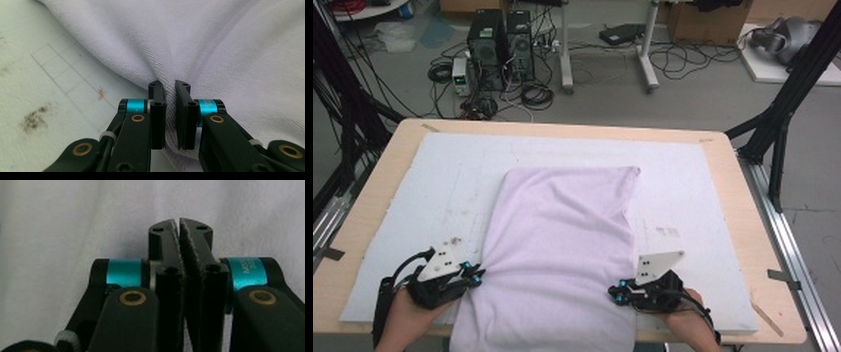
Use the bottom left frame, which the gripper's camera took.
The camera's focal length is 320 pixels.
quick q: pixel x=304, y=214 farther from cam than pixel x=282, y=323?
a: Yes
b: No
a
quick q: pixel x=13, y=227 farther from cam than pixel x=148, y=300?
a: No
b: Yes
b
quick q: pixel x=82, y=192 farther from cam than pixel x=117, y=311?
a: Yes
b: No
a
Depth estimate for pixel x=129, y=323, please.
a: 7 cm
b: 1 cm
c: 3 cm
d: 2 cm
a
Give the 3D distance separating pixel x=82, y=192 and pixel x=148, y=300.
a: 22 cm
b: 11 cm
b
How far are pixel x=129, y=323 and pixel x=282, y=323 from each other?
a: 3 cm
b: 6 cm
a
